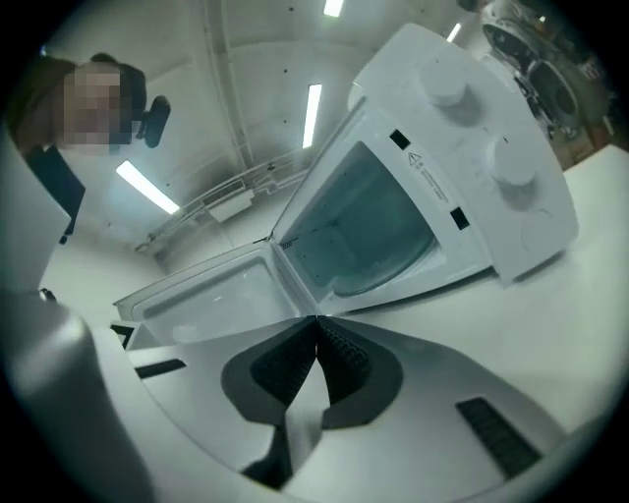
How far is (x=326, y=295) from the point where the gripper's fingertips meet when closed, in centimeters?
25.1

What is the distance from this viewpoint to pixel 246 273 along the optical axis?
0.295m

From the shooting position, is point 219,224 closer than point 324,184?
No

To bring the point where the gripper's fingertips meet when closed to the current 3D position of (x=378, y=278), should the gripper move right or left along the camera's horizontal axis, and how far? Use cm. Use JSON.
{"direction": "right", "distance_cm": 10.7}

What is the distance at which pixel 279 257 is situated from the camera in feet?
1.132

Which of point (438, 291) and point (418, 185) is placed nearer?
point (418, 185)

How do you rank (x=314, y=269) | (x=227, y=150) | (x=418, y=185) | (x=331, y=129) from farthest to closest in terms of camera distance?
1. (x=331, y=129)
2. (x=227, y=150)
3. (x=314, y=269)
4. (x=418, y=185)

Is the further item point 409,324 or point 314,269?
point 314,269

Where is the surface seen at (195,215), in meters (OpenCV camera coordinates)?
(-2.492, -0.679, 2.506)

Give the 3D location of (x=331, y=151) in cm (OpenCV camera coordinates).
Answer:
(2.0, -13.0, 17.8)

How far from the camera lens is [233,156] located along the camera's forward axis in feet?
7.440

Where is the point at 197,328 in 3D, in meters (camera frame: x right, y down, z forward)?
(-0.208, 0.139, 0.198)

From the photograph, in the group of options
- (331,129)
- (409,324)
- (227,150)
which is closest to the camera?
(409,324)

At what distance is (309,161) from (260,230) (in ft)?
6.340

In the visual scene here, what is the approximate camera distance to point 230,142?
6.538 feet

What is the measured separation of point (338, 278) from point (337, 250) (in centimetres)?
10.4

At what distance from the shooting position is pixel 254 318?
26.3 centimetres

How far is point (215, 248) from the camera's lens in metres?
2.902

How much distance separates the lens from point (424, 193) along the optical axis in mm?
129

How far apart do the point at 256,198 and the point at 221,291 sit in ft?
11.167

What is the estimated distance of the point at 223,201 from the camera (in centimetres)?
257.5

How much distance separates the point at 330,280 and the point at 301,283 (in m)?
0.099

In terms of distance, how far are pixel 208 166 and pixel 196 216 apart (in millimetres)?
1074

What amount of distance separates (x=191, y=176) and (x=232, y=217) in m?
1.238

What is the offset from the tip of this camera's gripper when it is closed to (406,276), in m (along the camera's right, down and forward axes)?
(0.127, -0.016, 0.071)

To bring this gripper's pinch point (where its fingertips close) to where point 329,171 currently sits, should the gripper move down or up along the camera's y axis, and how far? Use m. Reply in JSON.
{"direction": "up", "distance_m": 0.161}

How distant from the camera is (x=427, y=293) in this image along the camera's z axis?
0.593 feet
